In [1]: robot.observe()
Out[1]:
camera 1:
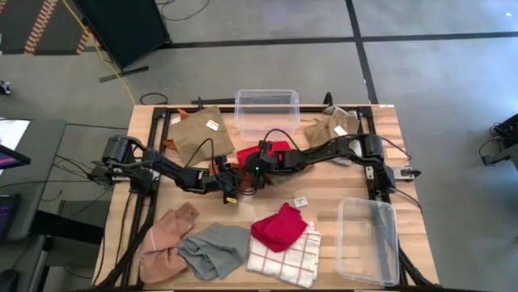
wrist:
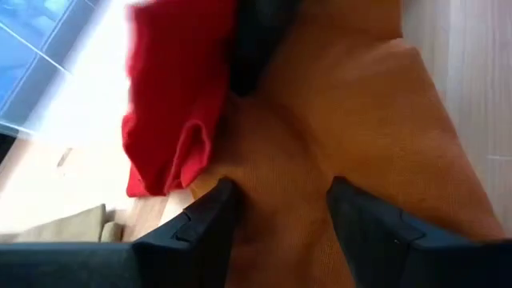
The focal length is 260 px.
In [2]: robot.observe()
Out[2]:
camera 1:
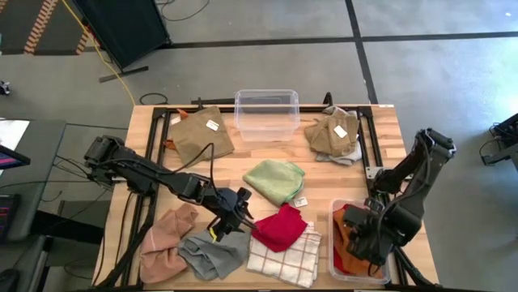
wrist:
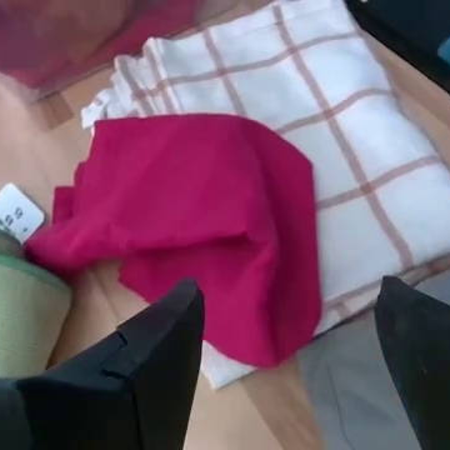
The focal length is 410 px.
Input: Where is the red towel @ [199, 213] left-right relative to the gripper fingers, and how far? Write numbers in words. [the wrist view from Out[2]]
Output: four centimetres to the left
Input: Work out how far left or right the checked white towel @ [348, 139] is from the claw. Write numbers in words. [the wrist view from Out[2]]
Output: five centimetres to the right
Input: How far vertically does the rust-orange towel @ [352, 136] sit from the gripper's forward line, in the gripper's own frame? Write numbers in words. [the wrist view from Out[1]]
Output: two centimetres up
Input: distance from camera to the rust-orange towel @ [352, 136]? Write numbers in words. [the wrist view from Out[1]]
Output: eleven centimetres
